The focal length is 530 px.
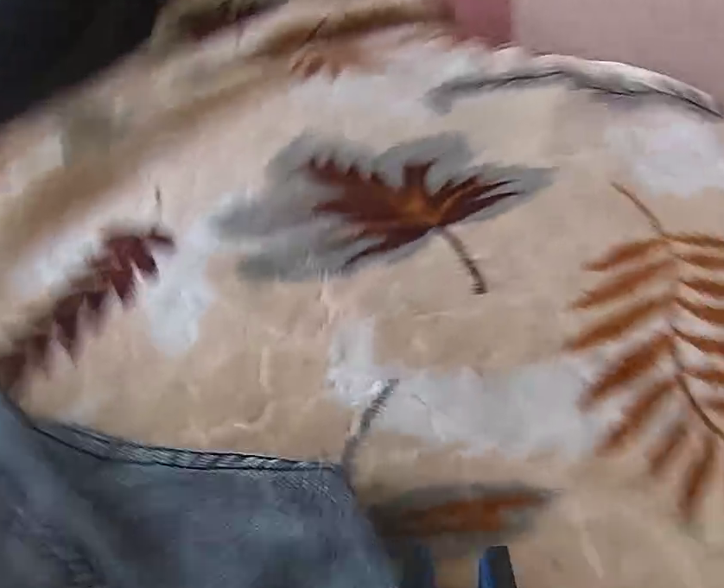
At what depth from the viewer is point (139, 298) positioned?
235 millimetres

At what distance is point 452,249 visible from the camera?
0.227 meters

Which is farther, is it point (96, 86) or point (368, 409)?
point (96, 86)

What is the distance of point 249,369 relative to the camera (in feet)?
0.652

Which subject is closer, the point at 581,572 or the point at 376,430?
the point at 581,572

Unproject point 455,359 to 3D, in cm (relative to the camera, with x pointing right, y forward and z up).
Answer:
(3.4, 19.1, -2.4)

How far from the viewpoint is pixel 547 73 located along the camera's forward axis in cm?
33.4

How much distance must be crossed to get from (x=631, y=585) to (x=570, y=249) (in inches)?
5.61

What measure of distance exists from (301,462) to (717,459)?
145 mm

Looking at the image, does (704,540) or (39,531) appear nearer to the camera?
(704,540)

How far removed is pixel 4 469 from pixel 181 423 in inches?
3.33

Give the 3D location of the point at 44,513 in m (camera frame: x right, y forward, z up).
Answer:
(-0.125, 0.163, -0.072)

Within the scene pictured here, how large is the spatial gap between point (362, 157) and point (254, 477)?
7.05 inches

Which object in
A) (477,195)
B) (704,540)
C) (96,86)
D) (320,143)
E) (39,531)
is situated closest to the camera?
(704,540)

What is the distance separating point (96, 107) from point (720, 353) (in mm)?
460

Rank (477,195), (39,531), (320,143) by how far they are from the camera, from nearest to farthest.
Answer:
(39,531) < (477,195) < (320,143)

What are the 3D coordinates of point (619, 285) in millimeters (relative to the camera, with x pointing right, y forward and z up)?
(106, 203, 7)

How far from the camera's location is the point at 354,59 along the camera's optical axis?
377mm

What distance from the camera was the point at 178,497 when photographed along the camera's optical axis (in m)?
0.168

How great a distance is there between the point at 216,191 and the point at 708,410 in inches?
10.08

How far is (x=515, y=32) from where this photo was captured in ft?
1.334

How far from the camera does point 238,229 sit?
0.255 meters

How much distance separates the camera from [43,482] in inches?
6.74
